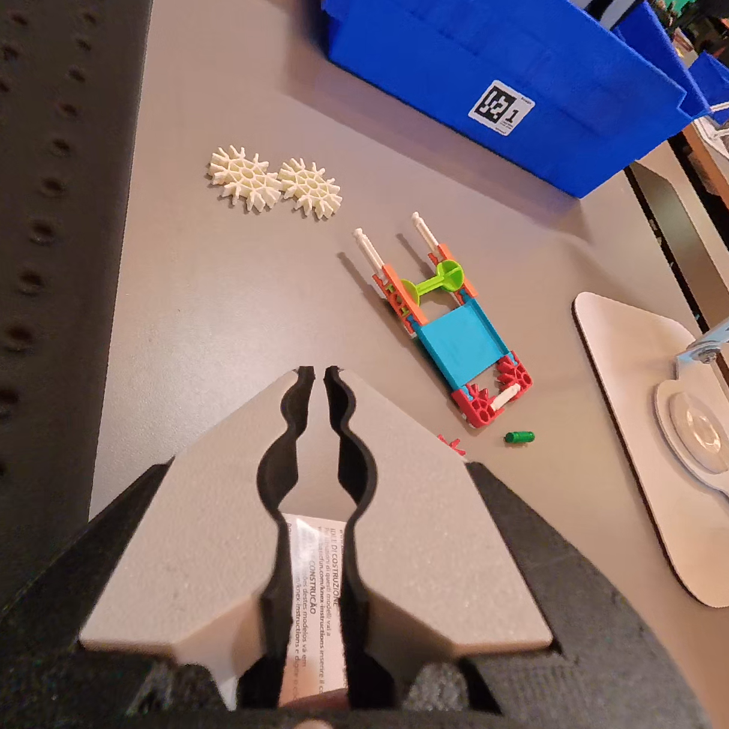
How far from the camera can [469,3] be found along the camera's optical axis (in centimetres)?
33.9

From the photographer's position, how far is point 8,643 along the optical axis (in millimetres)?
55

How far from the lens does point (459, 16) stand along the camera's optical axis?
1.134ft

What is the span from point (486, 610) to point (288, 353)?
16.6 centimetres

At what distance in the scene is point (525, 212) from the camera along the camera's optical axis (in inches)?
16.37

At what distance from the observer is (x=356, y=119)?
0.35m

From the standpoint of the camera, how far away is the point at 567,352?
13.60 inches

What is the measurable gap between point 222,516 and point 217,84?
286 mm

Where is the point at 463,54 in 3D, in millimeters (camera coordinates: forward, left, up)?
(368, -64, 209)

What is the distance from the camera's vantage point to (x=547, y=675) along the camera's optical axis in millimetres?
59

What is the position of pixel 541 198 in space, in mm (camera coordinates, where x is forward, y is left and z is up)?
(446, -146, 136)

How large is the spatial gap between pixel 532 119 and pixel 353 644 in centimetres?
40.2

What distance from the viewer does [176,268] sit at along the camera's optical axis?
0.21 metres

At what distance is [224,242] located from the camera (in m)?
0.23

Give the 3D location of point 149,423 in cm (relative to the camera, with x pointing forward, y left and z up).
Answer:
(16.8, 7.9, -2.2)
